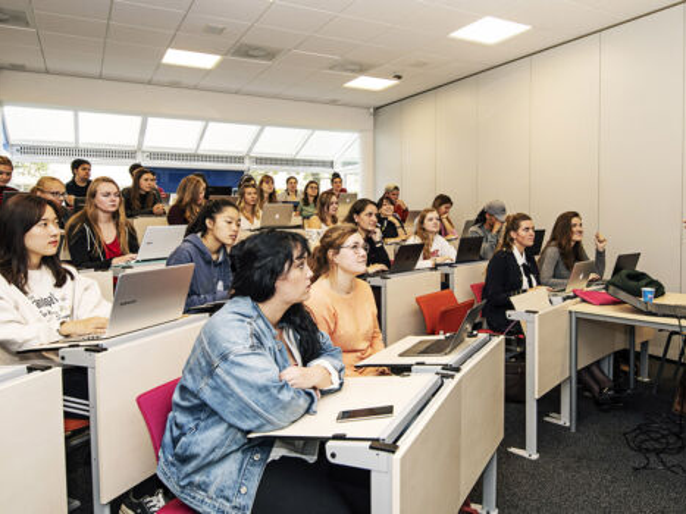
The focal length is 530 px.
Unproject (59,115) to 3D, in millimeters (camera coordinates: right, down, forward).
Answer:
(-4736, -2377, 9156)

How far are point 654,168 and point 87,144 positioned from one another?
9.22 m

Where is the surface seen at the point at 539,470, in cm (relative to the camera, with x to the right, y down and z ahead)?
(102, 110, 268)

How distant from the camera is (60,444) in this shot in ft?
5.47

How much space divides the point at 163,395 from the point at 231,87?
7171 mm

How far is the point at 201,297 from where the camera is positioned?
2988mm

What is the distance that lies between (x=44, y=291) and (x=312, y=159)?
972cm

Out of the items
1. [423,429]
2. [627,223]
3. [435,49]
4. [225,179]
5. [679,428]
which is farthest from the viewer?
[225,179]

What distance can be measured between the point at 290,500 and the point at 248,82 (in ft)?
23.6

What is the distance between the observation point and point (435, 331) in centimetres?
319

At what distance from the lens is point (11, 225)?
7.40ft

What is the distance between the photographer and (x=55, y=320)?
232 cm

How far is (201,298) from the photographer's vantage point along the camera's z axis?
2.98m

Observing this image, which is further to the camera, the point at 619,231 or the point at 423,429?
the point at 619,231

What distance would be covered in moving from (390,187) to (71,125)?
19.6 feet

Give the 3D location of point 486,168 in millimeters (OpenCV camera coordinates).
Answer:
(1905, -1174, 6890)

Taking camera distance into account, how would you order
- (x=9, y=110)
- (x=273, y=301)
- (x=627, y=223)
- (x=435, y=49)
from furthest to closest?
(x=9, y=110)
(x=435, y=49)
(x=627, y=223)
(x=273, y=301)

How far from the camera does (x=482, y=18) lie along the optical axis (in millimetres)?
5070

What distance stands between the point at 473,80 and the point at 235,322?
645 centimetres

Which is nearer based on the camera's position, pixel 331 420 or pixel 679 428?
pixel 331 420

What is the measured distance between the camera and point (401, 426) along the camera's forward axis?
1365 mm

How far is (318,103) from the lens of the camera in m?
9.04

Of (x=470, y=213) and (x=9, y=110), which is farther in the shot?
(x=9, y=110)
